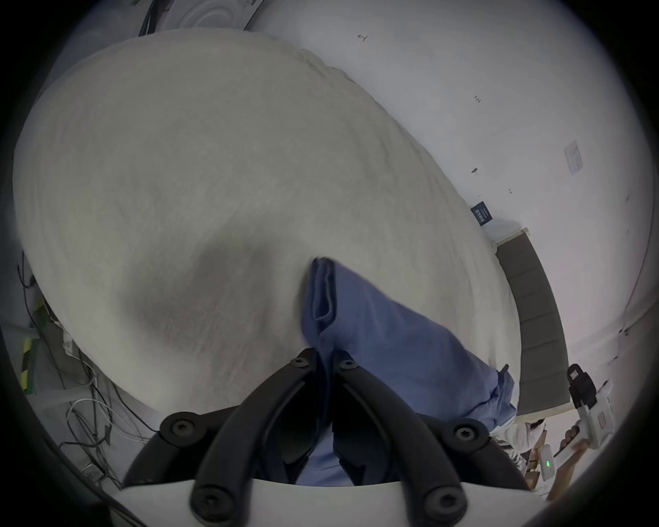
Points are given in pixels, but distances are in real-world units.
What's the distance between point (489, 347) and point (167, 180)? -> 66.6 cm.
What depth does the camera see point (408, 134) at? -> 74.0 cm.
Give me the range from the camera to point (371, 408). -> 5.6 cm.
